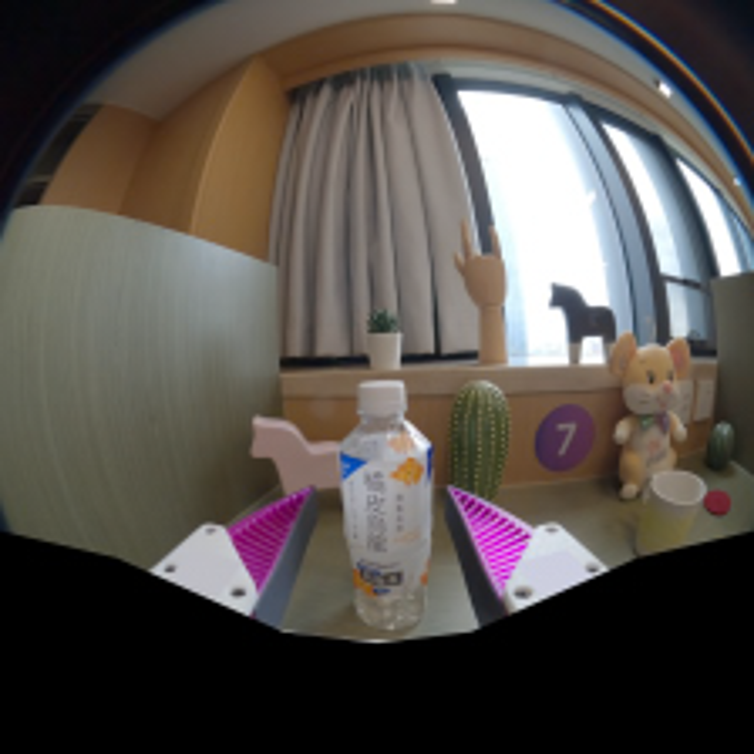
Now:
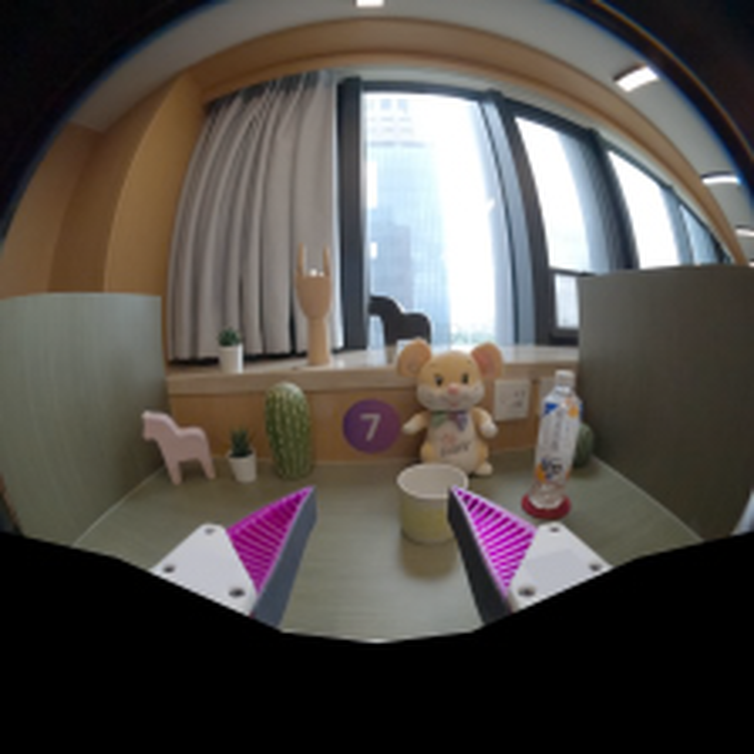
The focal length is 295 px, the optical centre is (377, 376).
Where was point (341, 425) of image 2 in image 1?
[534, 437]
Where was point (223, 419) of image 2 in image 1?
hidden
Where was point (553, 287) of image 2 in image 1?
[665, 295]
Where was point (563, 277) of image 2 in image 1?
[672, 284]
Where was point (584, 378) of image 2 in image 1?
[723, 381]
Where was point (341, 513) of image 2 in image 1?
hidden
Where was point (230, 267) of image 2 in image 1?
[356, 251]
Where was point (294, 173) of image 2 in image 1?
[417, 157]
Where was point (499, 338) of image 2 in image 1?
hidden
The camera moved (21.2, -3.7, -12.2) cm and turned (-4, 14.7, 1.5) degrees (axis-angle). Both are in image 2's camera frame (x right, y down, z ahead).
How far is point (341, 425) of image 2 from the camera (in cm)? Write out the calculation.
Same point in image 1: (534, 437)
Lens distortion: too large to triangulate
Depth by eye ≈ 60.0 cm
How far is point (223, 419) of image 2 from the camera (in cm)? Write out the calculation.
Same point in image 1: hidden, so can't triangulate
Depth by eye ≈ 60.2 cm
